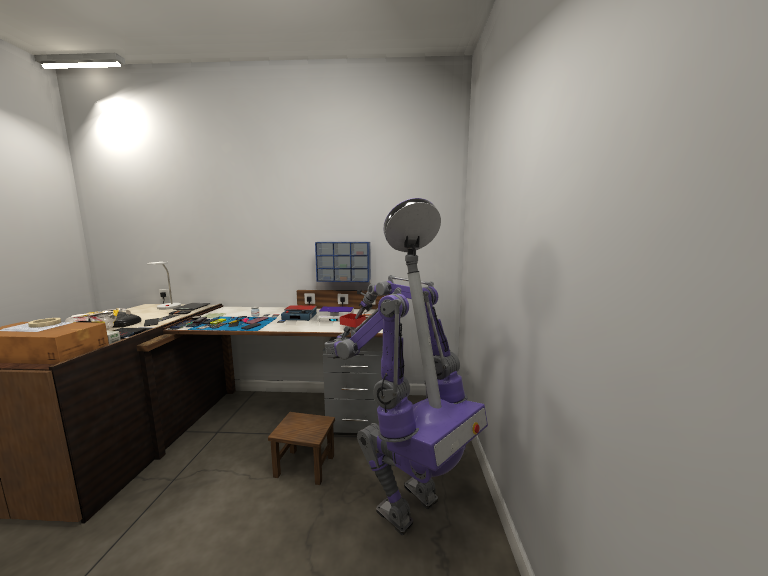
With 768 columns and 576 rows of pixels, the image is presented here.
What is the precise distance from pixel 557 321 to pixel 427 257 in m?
1.42

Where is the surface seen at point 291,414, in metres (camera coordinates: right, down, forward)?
(-0.568, 0.777, 1.771)

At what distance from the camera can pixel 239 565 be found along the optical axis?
46.69 inches

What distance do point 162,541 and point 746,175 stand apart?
2.17m

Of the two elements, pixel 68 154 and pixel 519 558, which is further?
pixel 68 154

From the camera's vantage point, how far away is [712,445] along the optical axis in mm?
474

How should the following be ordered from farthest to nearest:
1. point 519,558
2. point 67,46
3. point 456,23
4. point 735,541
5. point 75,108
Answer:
point 75,108
point 67,46
point 456,23
point 519,558
point 735,541

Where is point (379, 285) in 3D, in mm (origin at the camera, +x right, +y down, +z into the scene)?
(-26, -14, 1656)

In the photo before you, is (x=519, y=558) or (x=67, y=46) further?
(x=67, y=46)

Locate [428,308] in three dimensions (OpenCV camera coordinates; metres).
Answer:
(0.206, 0.095, 1.332)

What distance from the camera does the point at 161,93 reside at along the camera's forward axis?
216.6cm

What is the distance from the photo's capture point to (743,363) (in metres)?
0.43

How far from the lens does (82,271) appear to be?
236.9 cm

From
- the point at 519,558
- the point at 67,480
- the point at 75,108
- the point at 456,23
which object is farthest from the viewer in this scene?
the point at 75,108

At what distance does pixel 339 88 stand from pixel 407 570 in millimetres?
2799

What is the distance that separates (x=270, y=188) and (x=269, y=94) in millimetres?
667

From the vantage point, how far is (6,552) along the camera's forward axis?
123.4cm

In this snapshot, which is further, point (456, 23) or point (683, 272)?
point (456, 23)

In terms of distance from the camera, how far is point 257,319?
1990 mm

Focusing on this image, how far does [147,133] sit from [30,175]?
799 mm

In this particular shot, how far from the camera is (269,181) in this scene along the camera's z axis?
224.0cm

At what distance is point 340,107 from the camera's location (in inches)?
83.78

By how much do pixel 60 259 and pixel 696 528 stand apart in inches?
139.12
